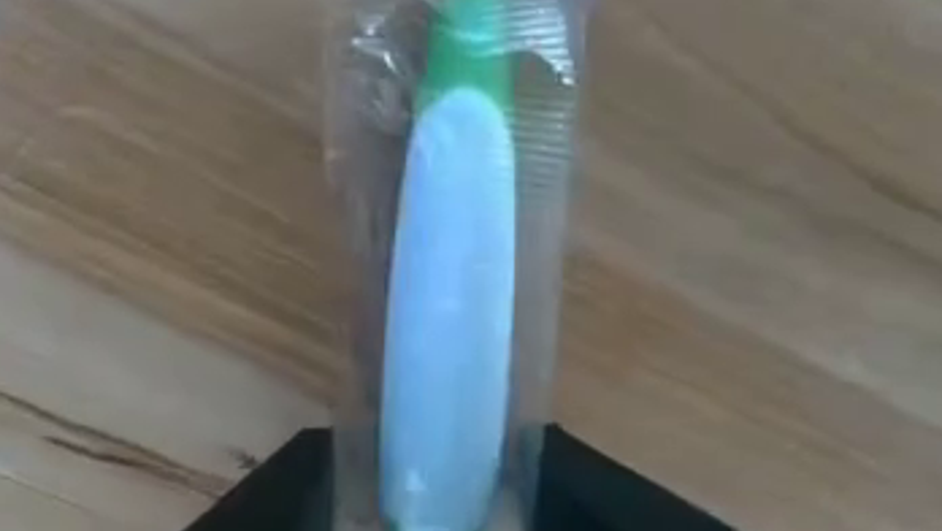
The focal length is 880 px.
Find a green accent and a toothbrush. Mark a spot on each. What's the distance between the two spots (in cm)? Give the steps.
Green accent: pixel (464, 50), depth ≈ 8.3 cm
Toothbrush: pixel (453, 266), depth ≈ 8.8 cm
Offset in the image plane ≈ 2.0 cm
Depth offset = 8.8 - 8.3 = 0.5 cm
Distance = sqrt(offset in the image plane^2 + depth offset^2) = sqrt(2.0^2 + 0.5^2) = 2.1 cm
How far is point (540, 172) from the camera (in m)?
0.090
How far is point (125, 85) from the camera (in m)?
0.090
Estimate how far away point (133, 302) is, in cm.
10.0
